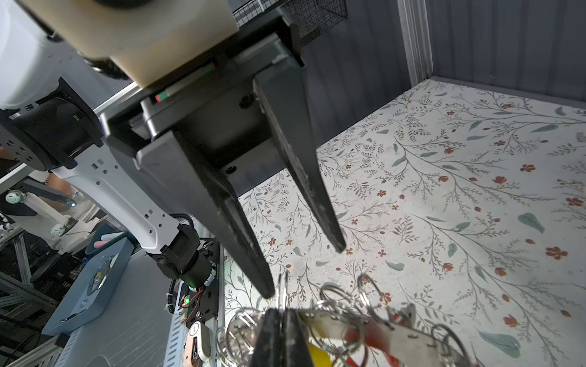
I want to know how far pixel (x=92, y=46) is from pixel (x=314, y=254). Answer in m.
0.426 m

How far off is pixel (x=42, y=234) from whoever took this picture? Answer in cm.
104.4 cm

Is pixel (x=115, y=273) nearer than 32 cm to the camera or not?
No

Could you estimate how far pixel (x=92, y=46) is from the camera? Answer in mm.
60 mm

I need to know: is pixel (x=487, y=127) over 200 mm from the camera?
Yes

